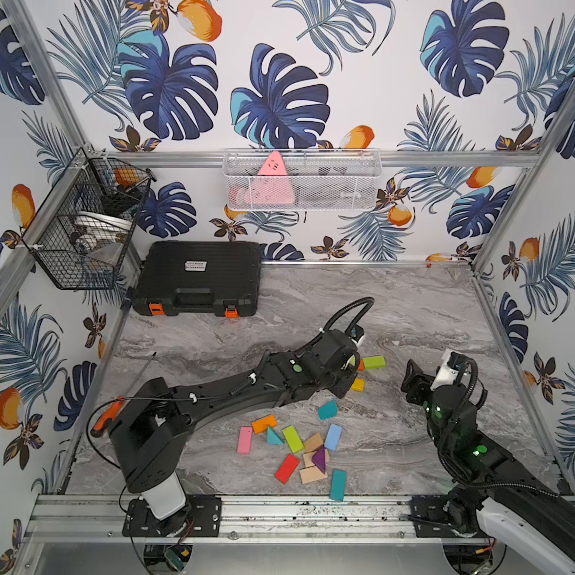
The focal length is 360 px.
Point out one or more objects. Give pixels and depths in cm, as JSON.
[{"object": "lime green block", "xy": [296, 445], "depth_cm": 84.9}, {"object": "red block", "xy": [284, 473], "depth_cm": 82.2}, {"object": "aluminium base rail", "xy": [383, 520], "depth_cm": 77.3}, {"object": "purple triangle block", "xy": [319, 457], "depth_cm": 80.8}, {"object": "teal block near rail", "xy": [338, 487], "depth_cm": 80.1}, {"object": "natural wood block", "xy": [309, 474], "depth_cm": 81.1}]
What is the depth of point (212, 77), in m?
0.81
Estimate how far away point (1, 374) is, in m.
0.69
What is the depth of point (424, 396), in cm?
73.5
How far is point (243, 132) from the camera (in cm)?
91.6
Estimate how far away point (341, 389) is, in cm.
73.4
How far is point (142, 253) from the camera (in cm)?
124.8
